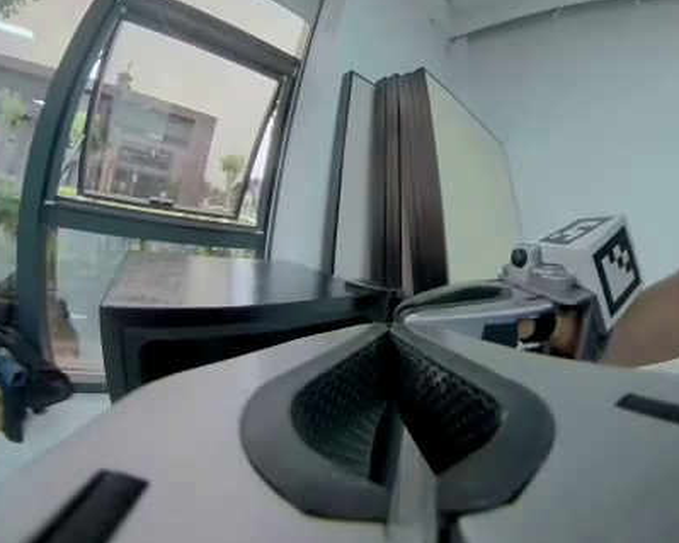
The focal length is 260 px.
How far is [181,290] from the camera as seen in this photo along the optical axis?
0.967ft

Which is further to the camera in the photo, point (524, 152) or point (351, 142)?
point (524, 152)

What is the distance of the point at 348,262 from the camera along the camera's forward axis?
0.922 m

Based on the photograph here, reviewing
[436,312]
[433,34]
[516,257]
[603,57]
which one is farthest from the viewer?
[433,34]

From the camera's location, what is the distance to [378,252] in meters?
0.893

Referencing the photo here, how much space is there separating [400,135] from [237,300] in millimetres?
774

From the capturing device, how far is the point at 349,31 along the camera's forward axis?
0.824m

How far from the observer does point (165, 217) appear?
2.951 feet

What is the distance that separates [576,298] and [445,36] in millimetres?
2095

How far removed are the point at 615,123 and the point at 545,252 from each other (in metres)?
1.495

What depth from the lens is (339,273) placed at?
91.3cm

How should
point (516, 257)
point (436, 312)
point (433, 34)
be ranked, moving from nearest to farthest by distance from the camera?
point (436, 312) → point (516, 257) → point (433, 34)

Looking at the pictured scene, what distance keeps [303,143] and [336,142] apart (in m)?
0.140

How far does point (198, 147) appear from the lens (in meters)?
0.996

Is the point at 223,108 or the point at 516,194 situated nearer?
the point at 223,108

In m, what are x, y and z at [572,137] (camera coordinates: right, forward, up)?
(1.238, 0.890, 0.658)

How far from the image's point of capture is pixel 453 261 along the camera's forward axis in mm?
705

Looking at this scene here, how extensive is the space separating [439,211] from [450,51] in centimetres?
160.4

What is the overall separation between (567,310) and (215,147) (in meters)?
1.289

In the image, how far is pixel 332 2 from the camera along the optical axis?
2.747 ft

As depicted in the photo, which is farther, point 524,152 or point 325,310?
point 524,152

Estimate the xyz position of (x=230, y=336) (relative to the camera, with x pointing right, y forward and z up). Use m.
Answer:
(-0.119, 0.285, -0.073)

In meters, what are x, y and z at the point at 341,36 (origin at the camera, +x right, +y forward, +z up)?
(-0.035, 0.809, 0.985)
